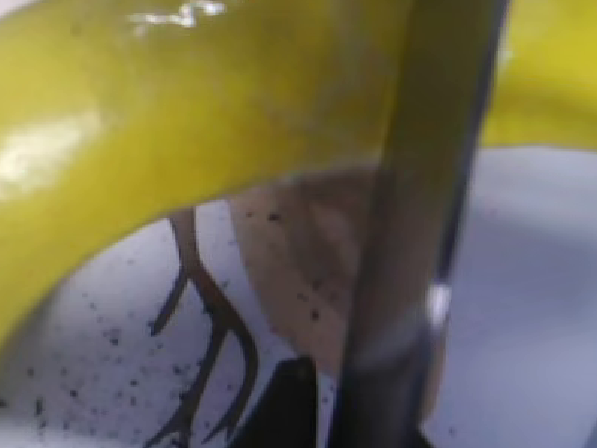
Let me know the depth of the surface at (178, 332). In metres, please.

0.133 m

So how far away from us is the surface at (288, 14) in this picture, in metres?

0.092 m

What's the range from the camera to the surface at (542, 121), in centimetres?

10.7 cm

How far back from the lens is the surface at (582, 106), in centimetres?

10.6 cm

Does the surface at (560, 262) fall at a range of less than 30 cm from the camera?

yes

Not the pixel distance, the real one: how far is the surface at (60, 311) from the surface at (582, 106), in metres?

0.091 m

